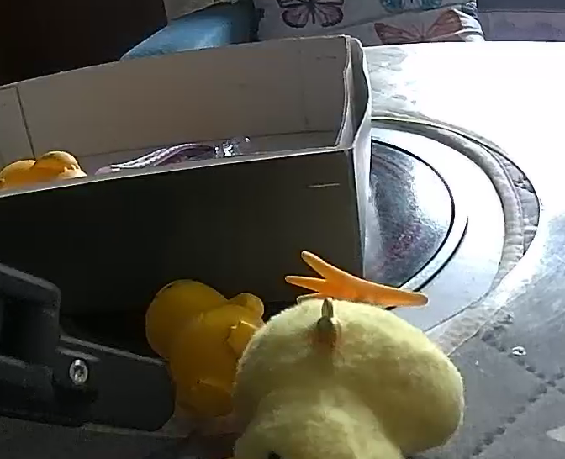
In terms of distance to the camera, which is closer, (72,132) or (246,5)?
(72,132)

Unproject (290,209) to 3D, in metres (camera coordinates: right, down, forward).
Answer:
(0.003, -0.008, 0.249)

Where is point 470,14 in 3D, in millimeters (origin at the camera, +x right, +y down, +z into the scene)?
(498, -595, 1579)

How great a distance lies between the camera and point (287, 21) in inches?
65.36

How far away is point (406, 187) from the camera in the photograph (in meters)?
0.35

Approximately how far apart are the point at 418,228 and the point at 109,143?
9.67 inches

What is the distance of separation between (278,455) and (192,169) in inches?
5.40

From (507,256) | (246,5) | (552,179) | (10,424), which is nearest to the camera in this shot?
(10,424)

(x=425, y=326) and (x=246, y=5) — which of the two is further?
(x=246, y=5)

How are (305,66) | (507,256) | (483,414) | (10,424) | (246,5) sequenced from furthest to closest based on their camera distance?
(246,5), (305,66), (507,256), (10,424), (483,414)

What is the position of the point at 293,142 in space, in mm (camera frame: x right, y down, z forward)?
(7, -59, 419)

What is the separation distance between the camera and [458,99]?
46.3 centimetres

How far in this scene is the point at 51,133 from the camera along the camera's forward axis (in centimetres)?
44.7

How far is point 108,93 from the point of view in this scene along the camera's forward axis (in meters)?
0.43

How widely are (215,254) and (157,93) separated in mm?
204

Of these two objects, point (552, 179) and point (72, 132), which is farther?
point (72, 132)

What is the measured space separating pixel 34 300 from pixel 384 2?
64.49 inches

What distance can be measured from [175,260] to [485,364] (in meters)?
0.13

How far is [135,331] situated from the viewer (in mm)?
271

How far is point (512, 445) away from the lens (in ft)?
0.60

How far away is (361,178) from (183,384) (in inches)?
4.56

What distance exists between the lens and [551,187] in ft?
1.07

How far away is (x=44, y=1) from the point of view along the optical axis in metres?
2.34
